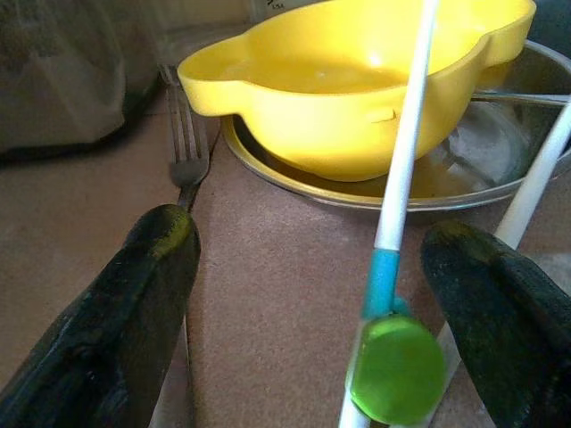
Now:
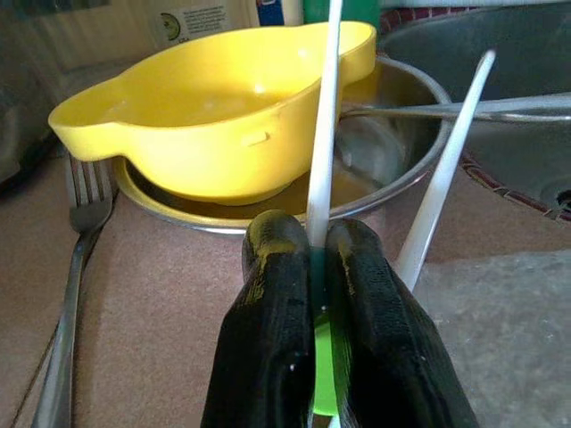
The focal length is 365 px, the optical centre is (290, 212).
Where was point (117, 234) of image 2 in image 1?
[215, 192]
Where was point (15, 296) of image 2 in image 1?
[125, 239]
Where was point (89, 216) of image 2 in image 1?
[189, 171]
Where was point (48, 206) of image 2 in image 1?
[147, 159]
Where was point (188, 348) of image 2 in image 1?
[293, 304]
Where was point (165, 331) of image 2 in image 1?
[269, 286]
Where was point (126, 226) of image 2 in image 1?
[223, 184]
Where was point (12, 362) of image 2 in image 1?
hidden
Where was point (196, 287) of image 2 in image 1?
[298, 249]
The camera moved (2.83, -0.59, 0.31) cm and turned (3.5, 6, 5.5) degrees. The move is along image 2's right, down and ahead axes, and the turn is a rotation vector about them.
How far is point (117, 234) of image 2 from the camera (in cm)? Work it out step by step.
Same point in image 1: (215, 192)
Lens distortion: small
Without the rotation = (215, 192) rotated by (-3.5, -6, -5.5) degrees = (174, 223)
Disparity in x = 174 − 117 = 57 px
Pixels from centre = 174 − 290 = -116 px
Depth = (focal length × move right − pixels from centre × move ahead) / disparity = (365 × 2.83 − (-116) × 0.31) / 57 = (1032.95 − (-35.96)) / 57 = 1068.91 / 57 = 18.8 cm
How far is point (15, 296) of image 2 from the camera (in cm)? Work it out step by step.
Same point in image 1: (125, 239)
Lens distortion: small
Without the rotation = (125, 239) rotated by (-3.5, -6, -5.5) degrees = (80, 282)
Disparity in x = 80 − 15 = 65 px
Pixels from centre = 80 − 290 = -210 px
Depth = (focal length × move right − pixels from centre × move ahead) / disparity = (365 × 2.83 − (-210) × 0.31) / 65 = (1032.95 − (-65.1)) / 65 = 1098.05 / 65 = 16.9 cm
